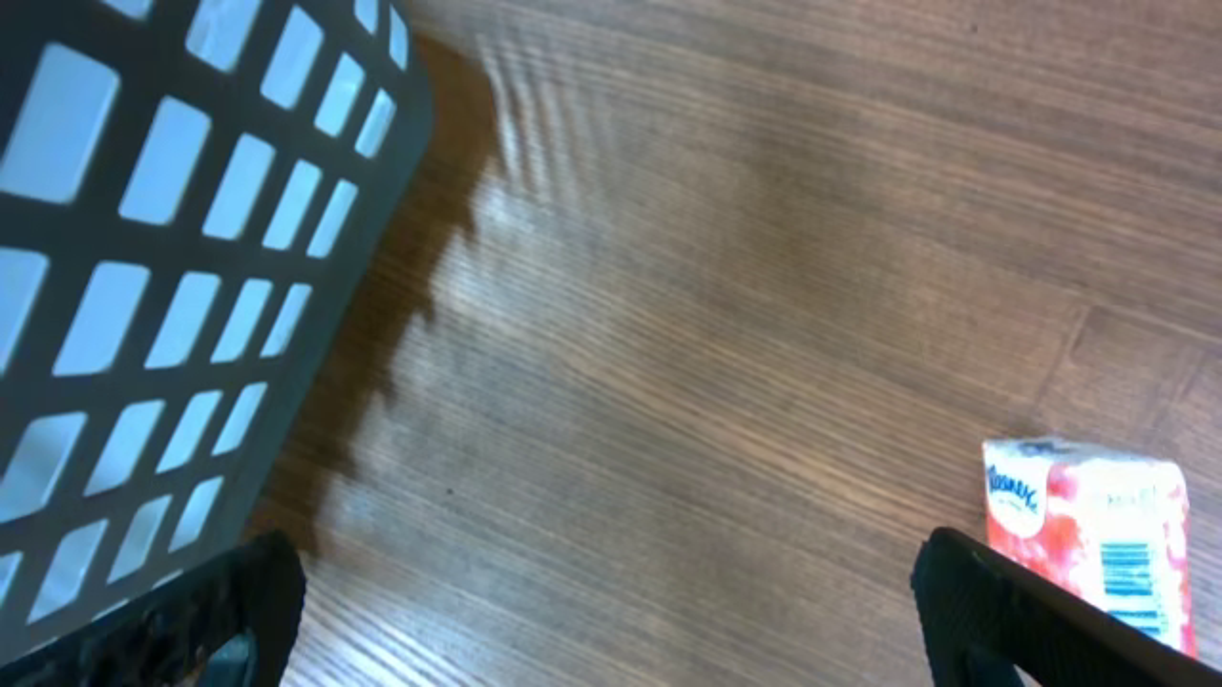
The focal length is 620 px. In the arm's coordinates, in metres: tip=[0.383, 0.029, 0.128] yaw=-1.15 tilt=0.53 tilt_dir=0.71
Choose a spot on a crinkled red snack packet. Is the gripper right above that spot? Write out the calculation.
Crinkled red snack packet: pixel (1089, 502)
Spot straight below the gripper: (672, 454)
Offset right in the picture ≈ 0.114 m
Offset up in the picture ≈ -0.004 m
Picture right, in the arm's axes = (cos(yaw), sin(yaw)) = (cos(-1.15), sin(-1.15)) = (0.408, -0.913)
Picture up, in the arm's axes = (-sin(yaw), cos(yaw)) = (0.913, 0.408)
Move = offset right · picture right + offset up · picture up = 0.114 · (0.408, -0.913) + (-0.004) · (0.913, 0.408) = (0.043, -0.106) m
Goal = tip + move = (0.383, 0.029) + (0.043, -0.106) = (0.426, -0.077) m
Length of the move = √(0.043² + (-0.106)²) = 0.114 m
Lined up (within 0.02 m)? 0.114 ≥ 0.02, so no
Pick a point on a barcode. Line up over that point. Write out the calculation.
Barcode: pixel (1131, 581)
Spot straight below the gripper: (672, 454)
Offset right in the picture ≈ 0.122 m
Offset up in the picture ≈ -0.024 m
Picture right, in the arm's axes = (cos(yaw), sin(yaw)) = (cos(-1.15), sin(-1.15)) = (0.408, -0.913)
Picture up, in the arm's axes = (-sin(yaw), cos(yaw)) = (0.913, 0.408)
Move = offset right · picture right + offset up · picture up = 0.122 · (0.408, -0.913) + (-0.024) · (0.913, 0.408) = (0.028, -0.121) m
Goal = tip + move = (0.383, 0.029) + (0.028, -0.121) = (0.411, -0.092) m
Length of the move = √(0.028² + (-0.121)²) = 0.124 m
Lined up before the move (within 0.02 m)? 0.124 ≥ 0.02, so no
